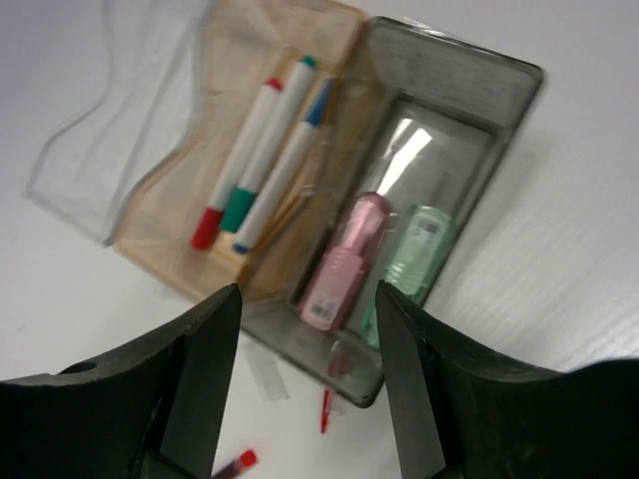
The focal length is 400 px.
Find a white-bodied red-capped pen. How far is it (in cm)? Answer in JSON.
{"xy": [205, 235], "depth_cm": 26.2}
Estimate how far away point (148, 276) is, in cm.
28.6
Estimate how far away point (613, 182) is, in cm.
20.0
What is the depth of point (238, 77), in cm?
25.4
